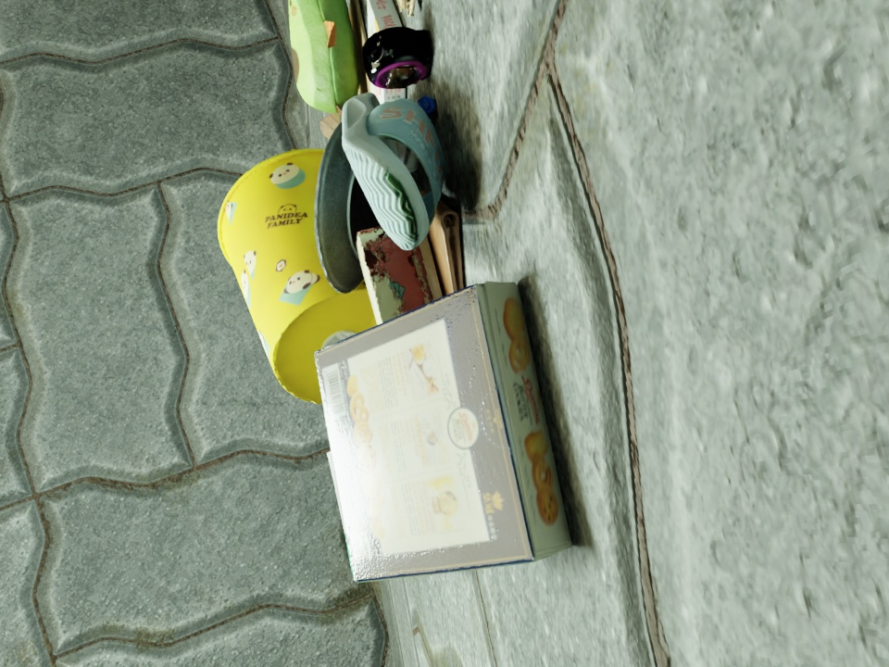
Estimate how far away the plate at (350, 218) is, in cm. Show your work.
Opposite edges: (339, 126), (339, 292)
Actual size ≈ 16.9 cm
Size in pixels = 292 - 126 = 166 px
Focal length ≈ 850 px
Distance = focal length × actual size / size in pixels = 850 × 16.9 / 166 = 86.5 cm
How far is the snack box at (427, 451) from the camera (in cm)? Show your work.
Opposite edges: (421, 306), (476, 569)
Actual size ≈ 19.0 cm
Size in pixels = √((476 - 421)² + (569 - 306)²) = 269 px
Distance = focal length × actual size / size in pixels = 850 × 19.0 / 269 = 60.0 cm
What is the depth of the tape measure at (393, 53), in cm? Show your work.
Opposite edges: (361, 57), (433, 57)
Actual size ≈ 6.2 cm
Size in pixels = 433 - 361 = 72 px
Distance = focal length × actual size / size in pixels = 850 × 6.2 / 72 = 73.2 cm
